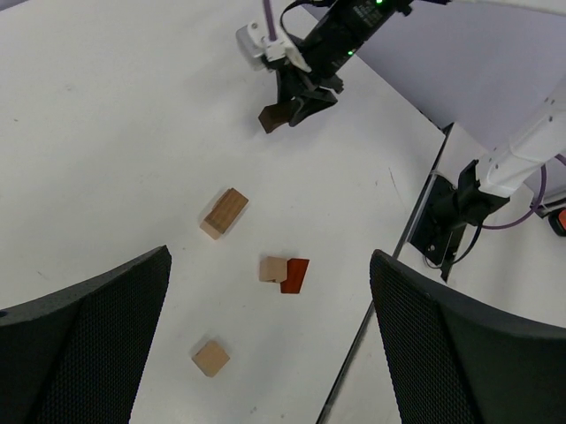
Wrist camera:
1. At what distance from the camera does the dark brown block at (281,114) appear? Answer in cm. A rough figure will do. Spell it out.
Fifty centimetres.
2. Estimate the distance from the camera to the spot at (414,184). Answer in cm. A rough figure will do. Spell it out.
Seventy centimetres.
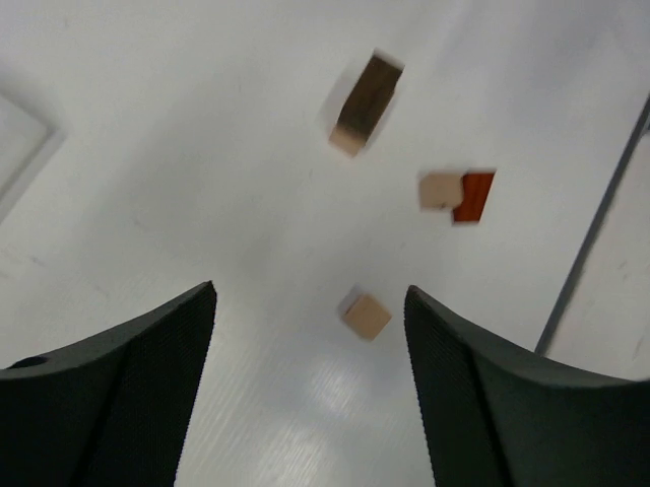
3. At what distance from the camera does the small block at (366,311) appear? Answer in cm. A rough figure will do. Spell it out.
Thirty-four centimetres.
4. Estimate the distance from the camera to the spot at (103,101). Answer in cm. A rough figure will do. Spell it out.
Thirty-six centimetres.
